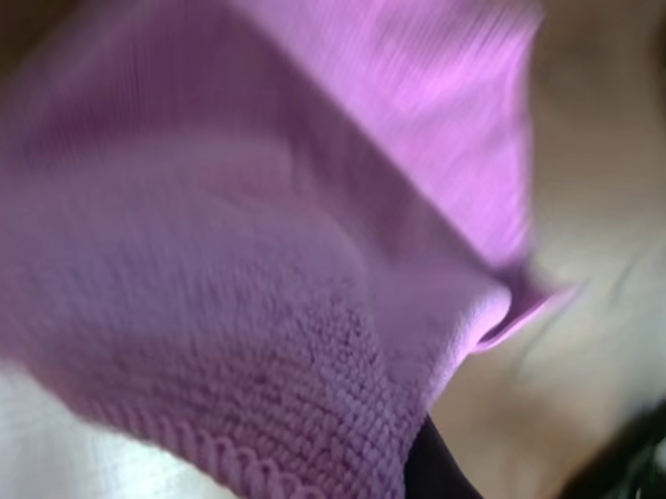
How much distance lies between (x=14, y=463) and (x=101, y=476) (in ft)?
0.103

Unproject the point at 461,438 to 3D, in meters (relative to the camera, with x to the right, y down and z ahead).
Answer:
(0.091, 0.135, 0.311)

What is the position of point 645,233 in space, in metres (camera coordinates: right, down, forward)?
(0.296, -0.015, 0.396)

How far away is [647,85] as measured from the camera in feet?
1.156

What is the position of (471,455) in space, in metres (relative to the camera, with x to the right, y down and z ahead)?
(0.101, 0.151, 0.320)

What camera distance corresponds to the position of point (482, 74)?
254 mm

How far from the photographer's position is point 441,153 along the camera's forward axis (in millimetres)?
249

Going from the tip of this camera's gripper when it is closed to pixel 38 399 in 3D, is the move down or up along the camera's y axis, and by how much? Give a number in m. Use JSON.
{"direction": "down", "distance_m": 0.022}

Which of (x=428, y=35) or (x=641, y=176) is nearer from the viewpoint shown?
(x=428, y=35)

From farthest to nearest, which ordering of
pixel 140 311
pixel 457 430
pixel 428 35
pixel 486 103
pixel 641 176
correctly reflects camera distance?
1. pixel 641 176
2. pixel 457 430
3. pixel 486 103
4. pixel 428 35
5. pixel 140 311

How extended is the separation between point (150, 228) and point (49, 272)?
3.2 centimetres

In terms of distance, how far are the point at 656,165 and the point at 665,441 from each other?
28.4 cm

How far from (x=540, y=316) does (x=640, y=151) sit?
0.585ft

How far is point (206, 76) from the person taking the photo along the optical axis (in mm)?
180

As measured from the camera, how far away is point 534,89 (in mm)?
284

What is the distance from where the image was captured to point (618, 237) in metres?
0.372

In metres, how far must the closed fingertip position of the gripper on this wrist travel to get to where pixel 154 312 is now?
0.081

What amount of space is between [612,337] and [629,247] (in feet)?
0.282

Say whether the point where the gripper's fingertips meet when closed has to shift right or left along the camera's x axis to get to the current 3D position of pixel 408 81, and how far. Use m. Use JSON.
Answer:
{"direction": "right", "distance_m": 0.030}

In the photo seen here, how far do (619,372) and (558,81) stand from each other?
0.297 m

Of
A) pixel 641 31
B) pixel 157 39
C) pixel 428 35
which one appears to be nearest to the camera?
pixel 157 39

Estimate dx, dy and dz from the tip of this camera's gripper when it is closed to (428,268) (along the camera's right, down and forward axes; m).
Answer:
(0.043, -0.024, 0.145)

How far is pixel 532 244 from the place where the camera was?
0.312 meters

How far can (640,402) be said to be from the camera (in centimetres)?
45.6

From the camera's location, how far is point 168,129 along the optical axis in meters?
0.173

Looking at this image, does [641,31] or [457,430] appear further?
[641,31]
